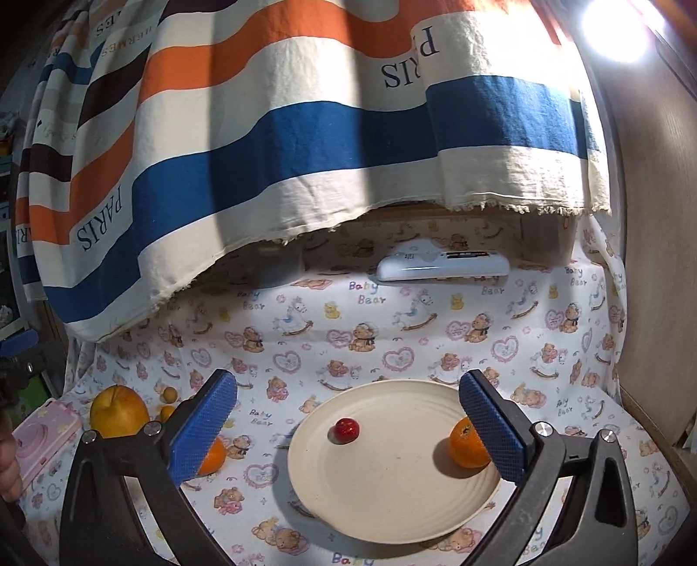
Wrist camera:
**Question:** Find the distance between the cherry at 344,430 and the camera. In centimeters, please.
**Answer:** 23.8 centimeters.

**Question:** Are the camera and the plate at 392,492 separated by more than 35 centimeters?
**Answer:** No.

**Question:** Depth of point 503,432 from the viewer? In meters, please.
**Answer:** 0.066 meters.

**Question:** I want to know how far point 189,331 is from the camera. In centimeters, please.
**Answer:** 31.5 centimeters.

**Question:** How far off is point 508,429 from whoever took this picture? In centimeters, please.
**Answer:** 6.4 centimeters.

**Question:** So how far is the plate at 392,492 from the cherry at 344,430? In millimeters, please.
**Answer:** 81 millimeters.

